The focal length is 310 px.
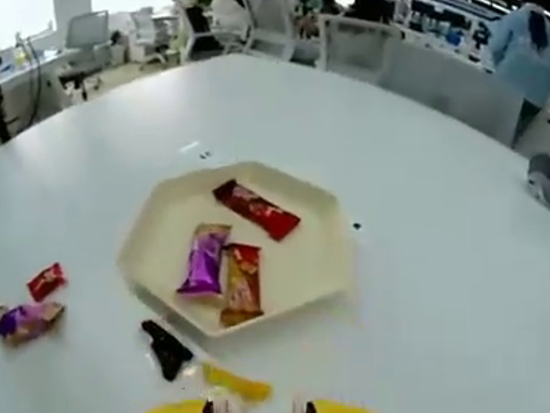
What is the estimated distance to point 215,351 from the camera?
0.214m

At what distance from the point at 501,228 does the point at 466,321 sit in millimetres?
204

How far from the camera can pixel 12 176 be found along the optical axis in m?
0.394

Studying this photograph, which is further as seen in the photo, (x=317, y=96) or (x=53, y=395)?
(x=317, y=96)

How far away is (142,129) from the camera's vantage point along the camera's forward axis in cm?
50.2

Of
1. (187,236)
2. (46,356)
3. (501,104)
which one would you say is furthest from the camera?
(501,104)

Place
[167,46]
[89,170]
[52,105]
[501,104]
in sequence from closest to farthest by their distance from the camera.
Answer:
[89,170]
[501,104]
[52,105]
[167,46]

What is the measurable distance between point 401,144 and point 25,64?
2.453 meters

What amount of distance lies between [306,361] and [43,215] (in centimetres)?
35.7

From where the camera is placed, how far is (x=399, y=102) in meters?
0.718

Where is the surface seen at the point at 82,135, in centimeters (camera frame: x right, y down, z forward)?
(-35.4, -14.7, 49.6)

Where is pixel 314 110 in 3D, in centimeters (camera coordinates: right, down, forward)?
(7.7, -19.1, 59.5)

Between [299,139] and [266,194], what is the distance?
17.2cm

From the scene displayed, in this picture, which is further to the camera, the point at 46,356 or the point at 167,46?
the point at 167,46

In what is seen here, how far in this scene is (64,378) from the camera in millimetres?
176

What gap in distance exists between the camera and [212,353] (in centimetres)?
21.3

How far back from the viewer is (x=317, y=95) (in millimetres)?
673

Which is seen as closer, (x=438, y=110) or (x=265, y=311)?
(x=265, y=311)

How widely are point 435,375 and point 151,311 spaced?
0.245m

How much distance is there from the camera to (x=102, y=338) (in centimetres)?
21.0

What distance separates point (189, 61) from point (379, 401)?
249.6 centimetres

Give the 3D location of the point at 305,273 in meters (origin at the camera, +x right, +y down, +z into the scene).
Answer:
(0.027, 0.059, 0.272)

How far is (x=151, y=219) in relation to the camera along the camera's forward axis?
298 mm
